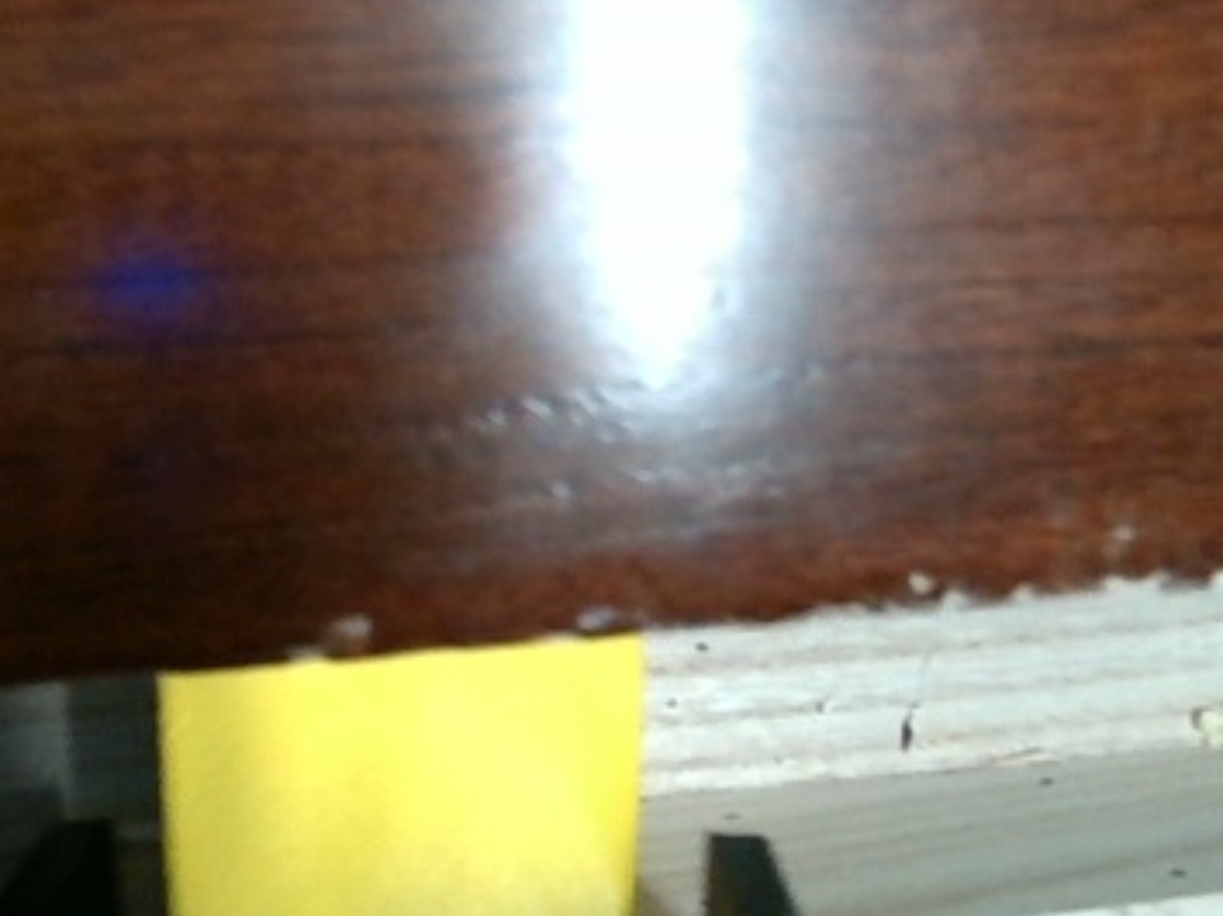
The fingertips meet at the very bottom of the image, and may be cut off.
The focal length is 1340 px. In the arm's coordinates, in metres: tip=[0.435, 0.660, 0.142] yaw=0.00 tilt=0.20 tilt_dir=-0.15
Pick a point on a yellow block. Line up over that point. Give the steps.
Yellow block: pixel (402, 834)
Where the gripper would land: (418, 893)
Gap right in the picture: about -0.005 m
Gap up in the picture: about 0.018 m
Picture right, in the arm's axes = (cos(yaw), sin(yaw)) = (cos(0.00), sin(0.00)) = (1.000, 0.000)
Picture up, in the arm's axes = (-sin(yaw), cos(yaw)) = (0.000, 1.000)
Move = gap right * picture right + gap up * picture up = -0.005 * (1.000, 0.000) + 0.018 * (0.000, 1.000) = (-0.005, 0.018) m
Target = tip + move = (0.435, 0.660) + (-0.005, 0.018) = (0.430, 0.678) m
Length of the move = sqrt((-0.005)^2 + 0.018^2) = 0.019 m
Lined up before the move (within 0.02 m)? 0.019 < 0.02, so yes
